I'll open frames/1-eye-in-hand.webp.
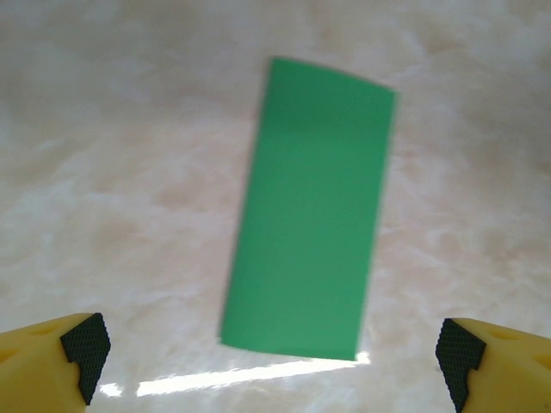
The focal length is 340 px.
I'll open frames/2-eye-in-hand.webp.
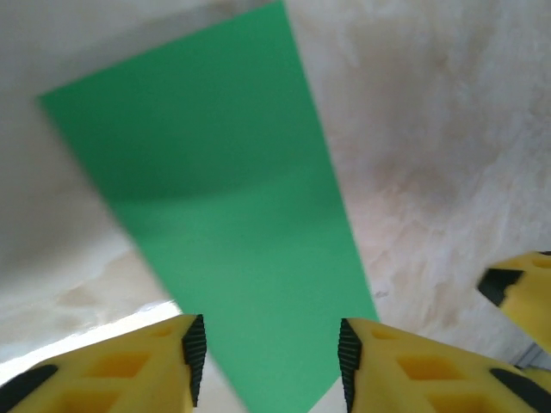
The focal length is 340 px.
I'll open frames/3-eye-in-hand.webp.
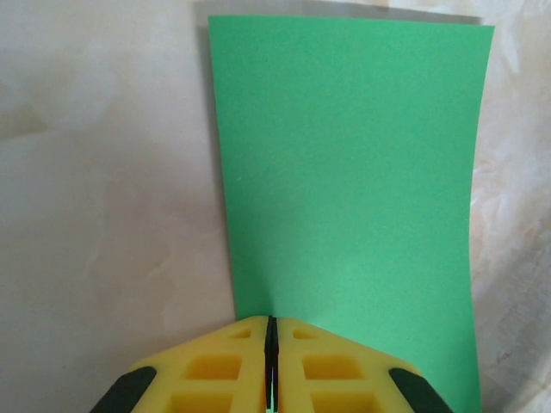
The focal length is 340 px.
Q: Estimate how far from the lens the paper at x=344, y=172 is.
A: The range from the camera to the paper at x=344, y=172 is 0.095 m.
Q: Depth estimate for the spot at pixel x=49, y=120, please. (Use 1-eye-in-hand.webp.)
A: The range from the camera to the spot at pixel x=49, y=120 is 0.196 m.
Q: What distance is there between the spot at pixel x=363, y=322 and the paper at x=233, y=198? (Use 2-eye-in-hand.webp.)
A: The 3D distance between the spot at pixel x=363, y=322 and the paper at x=233, y=198 comes to 0.076 m.
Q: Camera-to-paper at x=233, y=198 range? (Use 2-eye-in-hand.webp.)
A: The camera sees the paper at x=233, y=198 at a depth of 0.142 m.
